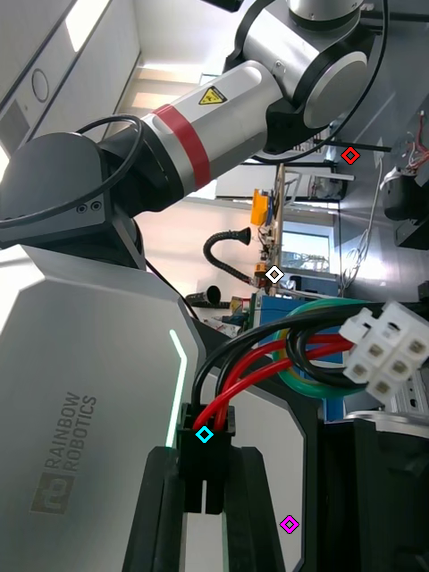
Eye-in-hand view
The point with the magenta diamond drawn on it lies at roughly 22.6 cm from the camera.
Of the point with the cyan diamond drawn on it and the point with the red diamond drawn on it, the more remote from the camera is the point with the red diamond drawn on it.
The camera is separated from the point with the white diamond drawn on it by 297.4 cm.
